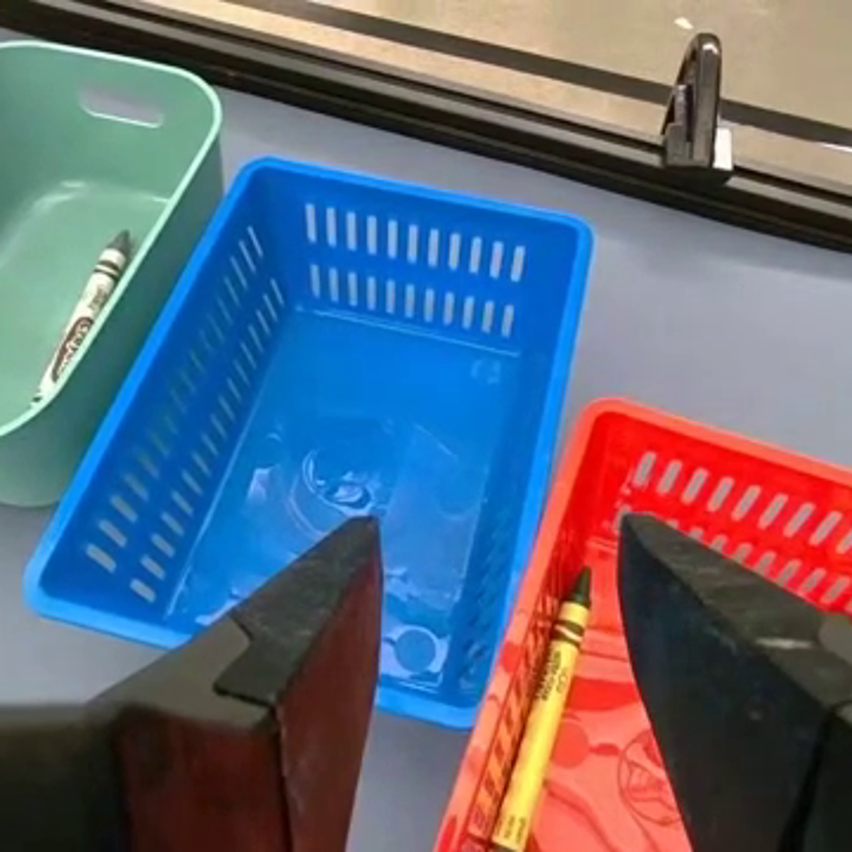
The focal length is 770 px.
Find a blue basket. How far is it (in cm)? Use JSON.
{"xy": [339, 394], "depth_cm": 26.6}
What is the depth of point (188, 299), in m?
0.218
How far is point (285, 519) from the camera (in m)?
0.243
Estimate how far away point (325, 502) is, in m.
0.246
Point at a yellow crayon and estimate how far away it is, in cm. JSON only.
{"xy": [524, 789], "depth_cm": 19.7}
